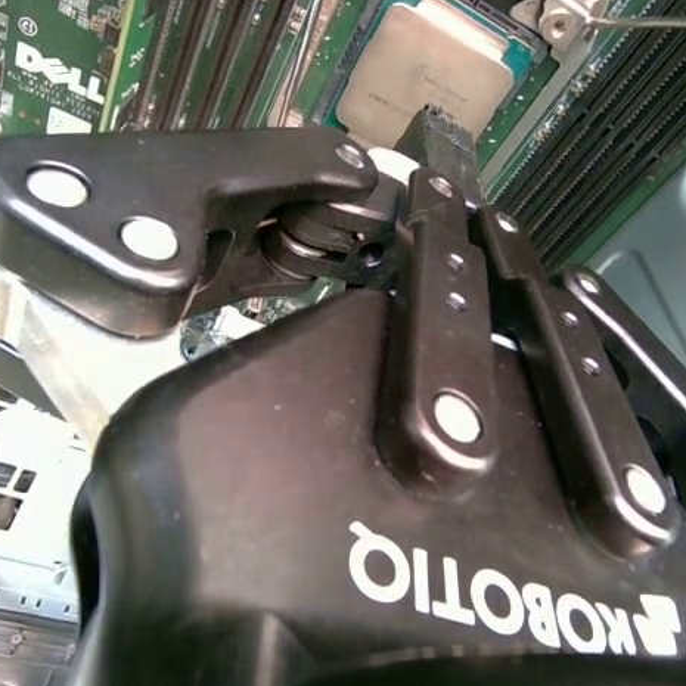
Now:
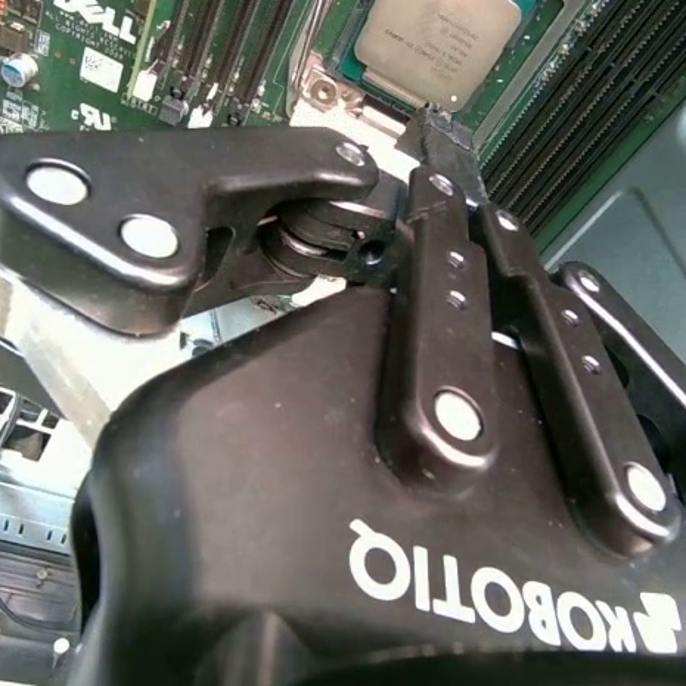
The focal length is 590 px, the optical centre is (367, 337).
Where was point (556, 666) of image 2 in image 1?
on the gripper
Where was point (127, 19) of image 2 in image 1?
[94, 80]
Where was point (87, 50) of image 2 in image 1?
[53, 110]
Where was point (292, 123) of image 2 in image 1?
hidden
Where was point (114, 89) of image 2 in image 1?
hidden
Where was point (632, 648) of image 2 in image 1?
on the gripper
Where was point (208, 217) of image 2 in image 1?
on the gripper
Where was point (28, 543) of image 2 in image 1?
[2, 607]
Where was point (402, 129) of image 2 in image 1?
hidden
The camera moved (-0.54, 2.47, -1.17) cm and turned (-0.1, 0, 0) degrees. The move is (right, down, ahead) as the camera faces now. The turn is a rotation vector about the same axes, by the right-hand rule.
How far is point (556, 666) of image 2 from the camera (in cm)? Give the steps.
Match in image 1: it moves with the camera, so can't triangulate
Depth by eye ~ 4.8 cm
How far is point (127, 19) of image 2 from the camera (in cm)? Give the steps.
Match in image 1: (94, 80)
Lens distortion: small
Without the rotation = (94, 80) rotated by (0.1, 0, 0) degrees = (94, 79)
Disparity in y = 79 - 19 = 60 px
Pixels from centre = 79 - 337 = -258 px
Depth = (focal length * move down - pixels from centre * move ahead) / disparity = (590 * 2.47 - (-258) * (-1.17)) / 60 = (1457.3 - 301.86) / 60 = 1155.44 / 60 = 19.3 cm
